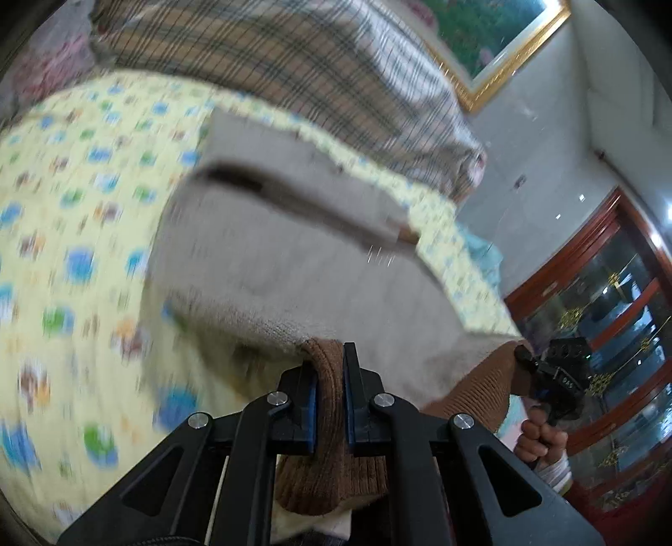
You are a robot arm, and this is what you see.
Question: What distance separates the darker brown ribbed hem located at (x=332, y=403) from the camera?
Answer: 9.0 centimetres

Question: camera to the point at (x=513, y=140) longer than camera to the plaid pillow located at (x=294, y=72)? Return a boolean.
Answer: True

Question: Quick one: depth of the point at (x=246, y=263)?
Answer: 22.9 centimetres

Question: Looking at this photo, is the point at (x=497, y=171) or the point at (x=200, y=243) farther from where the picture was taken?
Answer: The point at (x=497, y=171)

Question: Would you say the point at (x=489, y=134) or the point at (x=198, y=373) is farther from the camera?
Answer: The point at (x=489, y=134)

